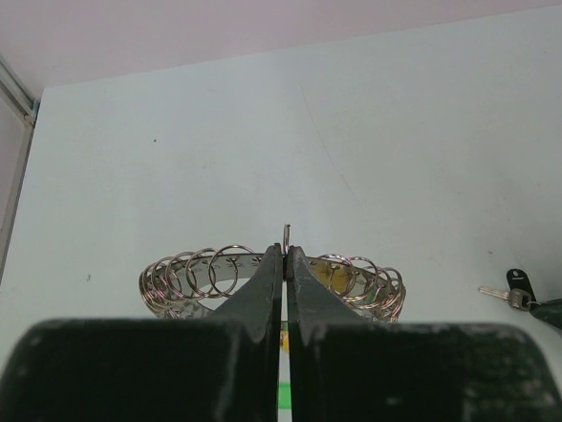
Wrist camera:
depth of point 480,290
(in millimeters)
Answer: 408 mm.
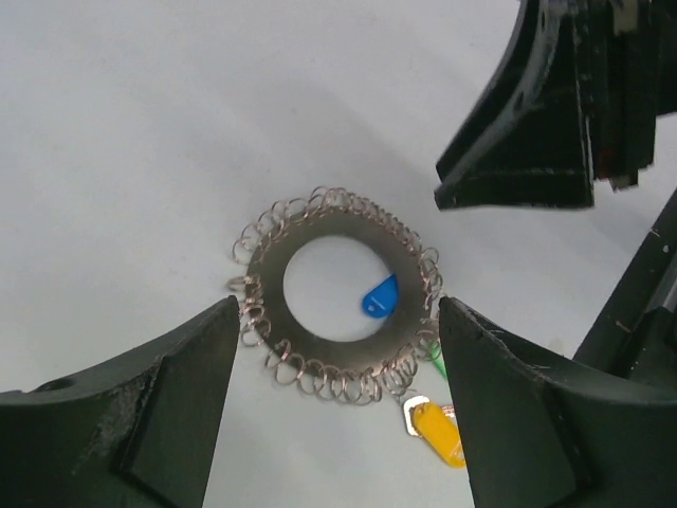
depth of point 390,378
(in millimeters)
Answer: 290 mm.
